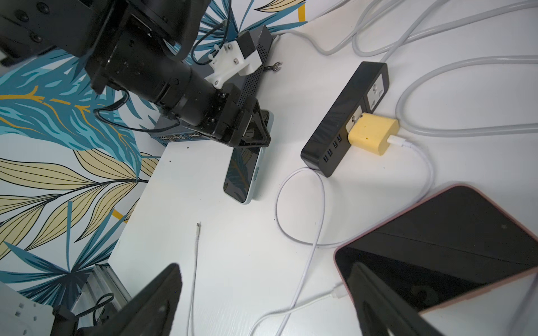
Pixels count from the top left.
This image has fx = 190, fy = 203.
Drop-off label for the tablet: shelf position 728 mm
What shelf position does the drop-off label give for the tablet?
The label gives a shelf position of 728 mm.
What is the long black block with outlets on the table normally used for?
It is normally used to supply power to several plugged-in devices at once.
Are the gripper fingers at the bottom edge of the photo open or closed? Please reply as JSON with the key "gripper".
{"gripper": "open"}
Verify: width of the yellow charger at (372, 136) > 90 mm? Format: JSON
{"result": false}
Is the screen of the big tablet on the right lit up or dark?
The tablet's screen is dark.
